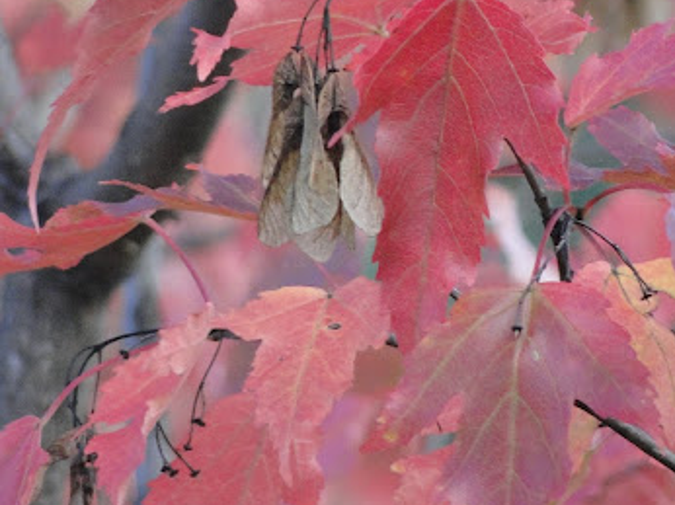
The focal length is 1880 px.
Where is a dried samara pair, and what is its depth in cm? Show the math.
Position in the image: (313, 164)
Edge pixels: (301, 53), (324, 260)
Size in pixels = √((324 - 301)² + (260 - 53)²) = 208 px
Real size ≈ 3.0 cm
Depth = focal length × real size / size in pixels = 1880 × 3.0 / 208 = 27.1 cm
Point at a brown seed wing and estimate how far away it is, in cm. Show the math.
Position in the image: (313, 166)
Edge pixels: (307, 57), (315, 229)
Size in pixels = √((315 - 307)² + (229 - 57)²) = 172 px
Real size ≈ 2.5 cm
Depth = focal length × real size / size in pixels = 1880 × 2.5 / 172 = 27.3 cm
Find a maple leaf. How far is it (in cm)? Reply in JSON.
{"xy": [451, 139], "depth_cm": 27.7}
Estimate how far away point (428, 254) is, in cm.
27.2
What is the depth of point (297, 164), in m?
0.271
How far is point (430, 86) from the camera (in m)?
0.278
